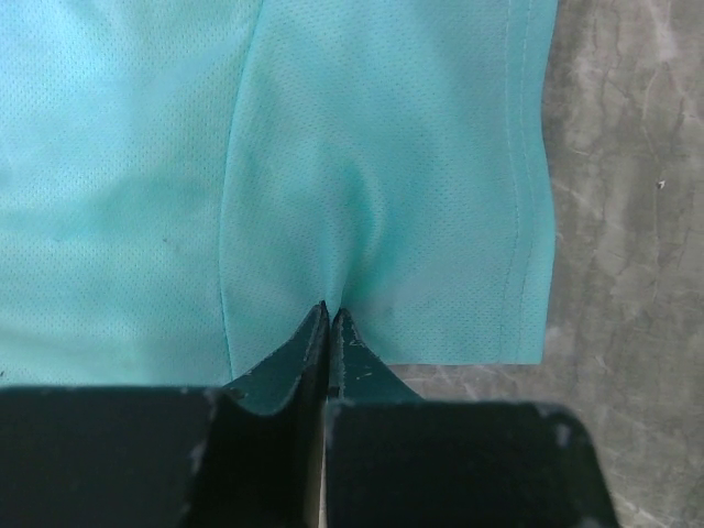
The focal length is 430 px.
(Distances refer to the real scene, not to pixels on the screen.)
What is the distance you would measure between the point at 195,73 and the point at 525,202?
4.37 inches

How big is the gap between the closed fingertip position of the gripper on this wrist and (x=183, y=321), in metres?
0.05

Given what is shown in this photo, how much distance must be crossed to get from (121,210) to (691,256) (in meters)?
0.19

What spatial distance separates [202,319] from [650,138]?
0.16 m

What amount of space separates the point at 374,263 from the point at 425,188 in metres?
0.03

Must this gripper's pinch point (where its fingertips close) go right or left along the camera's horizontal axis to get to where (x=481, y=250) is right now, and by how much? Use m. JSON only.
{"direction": "right", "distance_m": 0.049}

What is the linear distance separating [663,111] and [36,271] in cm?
21.1

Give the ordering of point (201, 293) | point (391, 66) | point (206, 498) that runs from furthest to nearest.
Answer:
point (201, 293) > point (391, 66) > point (206, 498)

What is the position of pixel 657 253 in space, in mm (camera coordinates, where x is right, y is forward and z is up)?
(105, 145, 5)

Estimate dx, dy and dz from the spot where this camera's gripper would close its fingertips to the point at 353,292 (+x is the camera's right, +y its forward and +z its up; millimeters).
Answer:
(7, -2, 9)

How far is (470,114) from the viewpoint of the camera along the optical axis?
0.13 m

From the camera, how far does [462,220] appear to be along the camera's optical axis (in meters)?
0.14

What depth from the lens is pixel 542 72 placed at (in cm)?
13.0

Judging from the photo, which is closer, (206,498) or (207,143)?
(206,498)

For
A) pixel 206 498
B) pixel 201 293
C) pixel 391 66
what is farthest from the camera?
pixel 201 293

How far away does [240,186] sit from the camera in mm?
138

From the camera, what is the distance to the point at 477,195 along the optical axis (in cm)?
13.9

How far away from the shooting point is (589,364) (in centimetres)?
15.7

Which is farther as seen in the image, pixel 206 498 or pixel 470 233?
pixel 470 233

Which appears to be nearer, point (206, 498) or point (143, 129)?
point (206, 498)

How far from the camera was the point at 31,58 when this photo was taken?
0.426 feet

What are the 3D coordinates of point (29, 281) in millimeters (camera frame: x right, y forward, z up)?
(-110, 146, -5)

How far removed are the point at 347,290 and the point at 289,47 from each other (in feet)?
0.26

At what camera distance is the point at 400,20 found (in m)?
0.12

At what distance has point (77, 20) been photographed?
0.414 ft

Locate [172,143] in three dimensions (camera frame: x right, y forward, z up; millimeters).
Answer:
(-56, 134, 39)

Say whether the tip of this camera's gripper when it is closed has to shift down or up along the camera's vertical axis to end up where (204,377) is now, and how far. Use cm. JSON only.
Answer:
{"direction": "down", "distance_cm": 2.3}
